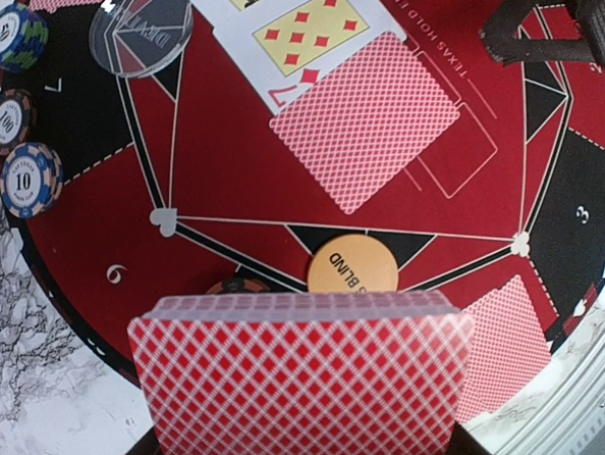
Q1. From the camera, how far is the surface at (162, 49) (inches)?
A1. around 6.0 in

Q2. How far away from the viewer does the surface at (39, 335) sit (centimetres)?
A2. around 17.4 cm

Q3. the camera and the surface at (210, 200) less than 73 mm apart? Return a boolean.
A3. false

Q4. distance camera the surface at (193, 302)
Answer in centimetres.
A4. around 6.3 cm

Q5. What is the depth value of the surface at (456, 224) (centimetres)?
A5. around 18.1 cm

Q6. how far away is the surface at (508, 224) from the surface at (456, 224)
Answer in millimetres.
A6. around 38 mm

